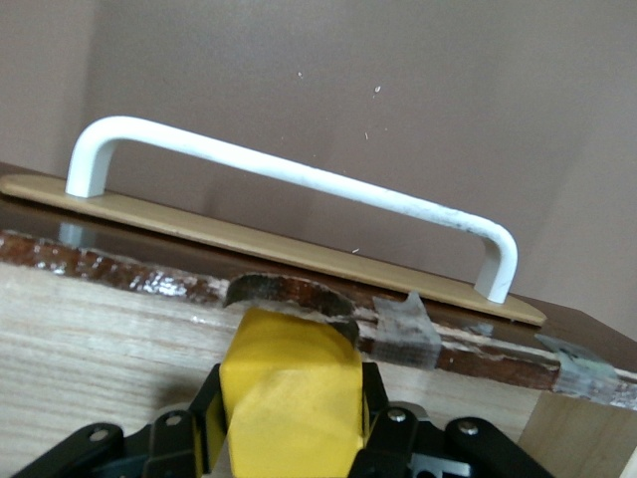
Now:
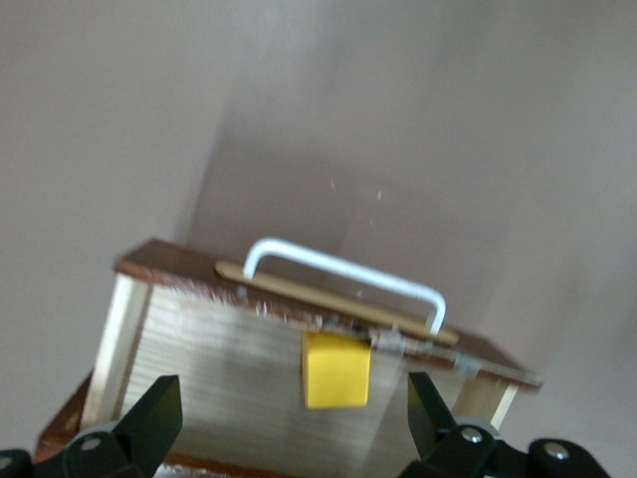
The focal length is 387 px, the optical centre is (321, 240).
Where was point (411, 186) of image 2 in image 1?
[429, 72]
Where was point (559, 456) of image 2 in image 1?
on the gripper
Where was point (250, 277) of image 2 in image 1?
[81, 197]
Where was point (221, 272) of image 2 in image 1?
[3, 189]
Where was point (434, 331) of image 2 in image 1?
[497, 297]
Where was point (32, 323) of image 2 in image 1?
out of view
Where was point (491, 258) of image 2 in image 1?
[559, 186]
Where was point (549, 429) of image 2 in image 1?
out of view
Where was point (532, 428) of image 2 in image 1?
hidden
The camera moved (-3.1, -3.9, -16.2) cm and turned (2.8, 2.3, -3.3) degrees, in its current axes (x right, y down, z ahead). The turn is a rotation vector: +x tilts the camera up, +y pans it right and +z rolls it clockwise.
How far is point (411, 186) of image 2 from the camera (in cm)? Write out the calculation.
In image 1: (429, 72)
Lens distortion: small
With the camera's turn undone = (429, 72) rotated by (-2.8, -2.3, 3.3) degrees = (419, 101)
Disparity in y = 101 - 186 = -85 px
Pixels from centre = 101 - 240 = -139 px
Depth = (focal length · move down - pixels from centre · move ahead) / disparity = (387 · (-3.9) - (-139) · (-16.2)) / (-85) = (-1509.3 - 2251.8) / (-85) = -3761.1 / (-85) = 44.2 cm
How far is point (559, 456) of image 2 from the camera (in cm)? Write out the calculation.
In image 1: it moves with the camera, so can't triangulate
Estimated depth ≈ 9.2 cm
